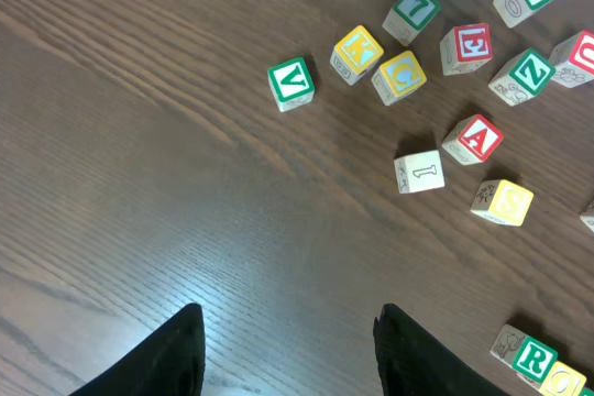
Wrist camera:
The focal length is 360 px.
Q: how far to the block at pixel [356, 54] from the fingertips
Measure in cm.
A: Roughly 25.1 centimetres.
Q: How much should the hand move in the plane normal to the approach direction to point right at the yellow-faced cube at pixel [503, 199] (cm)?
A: 17.5 centimetres to the right, 5.5 centimetres down.
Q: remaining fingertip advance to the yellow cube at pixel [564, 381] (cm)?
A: Roughly 12.2 centimetres.
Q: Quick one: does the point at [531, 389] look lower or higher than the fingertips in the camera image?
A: Lower.
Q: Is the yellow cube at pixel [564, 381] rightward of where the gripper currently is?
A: Yes.
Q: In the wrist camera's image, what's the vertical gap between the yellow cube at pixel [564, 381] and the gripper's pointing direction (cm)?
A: 18.7 centimetres down.
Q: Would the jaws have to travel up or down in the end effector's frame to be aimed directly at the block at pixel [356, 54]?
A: Up.
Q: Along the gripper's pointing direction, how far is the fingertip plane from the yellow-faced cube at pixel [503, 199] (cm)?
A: Roughly 18.8 centimetres.
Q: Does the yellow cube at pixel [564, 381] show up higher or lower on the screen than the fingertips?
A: Lower.
